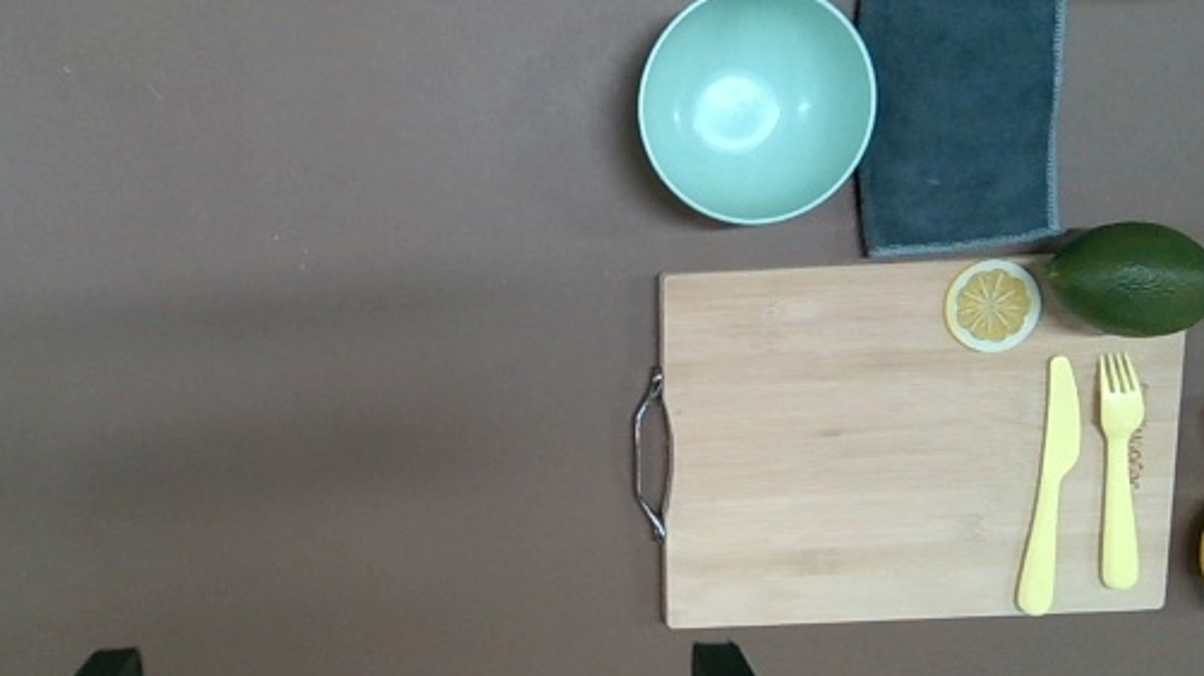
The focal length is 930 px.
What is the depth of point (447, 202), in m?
0.581
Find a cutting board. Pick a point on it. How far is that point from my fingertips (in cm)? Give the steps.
Where the fingertips would meet: at (421, 660), depth ≈ 16.4 cm
Cutting board: at (857, 451), depth ≈ 59.2 cm
Forward = object depth - fingertip depth = 59.2 - 16.4 = 42.8 cm
Right of the fingertips ≈ 25.0 cm
Down from the fingertips ≈ 2.3 cm
Straight-line distance = √(forward² + right² + down²) = √(42.8² + 25.0² + 2.3²) = 49.6 cm
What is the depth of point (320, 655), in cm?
63.1
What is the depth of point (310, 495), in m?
0.612
